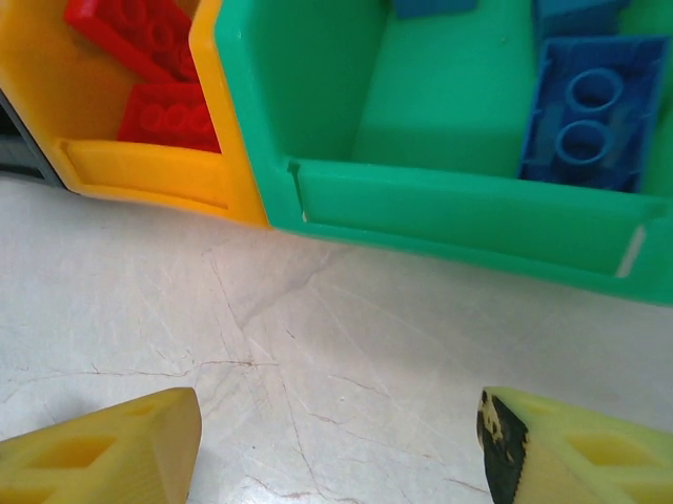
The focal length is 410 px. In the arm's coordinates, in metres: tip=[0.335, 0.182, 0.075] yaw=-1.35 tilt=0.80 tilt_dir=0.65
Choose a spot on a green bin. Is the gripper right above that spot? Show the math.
Green bin: at (463, 215)
Spot straight below the gripper: (406, 390)
Error right in the picture: about 0.029 m
Error up in the picture: about 0.049 m
Picture right, in the arm's axes = (cos(yaw), sin(yaw)) = (cos(-1.35), sin(-1.35)) = (0.219, -0.976)
Picture up, in the arm's axes = (-sin(yaw), cos(yaw)) = (0.976, 0.219)
Move = error right * picture right + error up * picture up = 0.029 * (0.219, -0.976) + 0.049 * (0.976, 0.219) = (0.054, -0.018) m
Target = tip + move = (0.335, 0.182) + (0.054, -0.018) = (0.389, 0.164) m
Length of the move = sqrt(0.054^2 + (-0.018)^2) = 0.057 m
Lined up (within 0.02 m)? 0.057 >= 0.02, so no
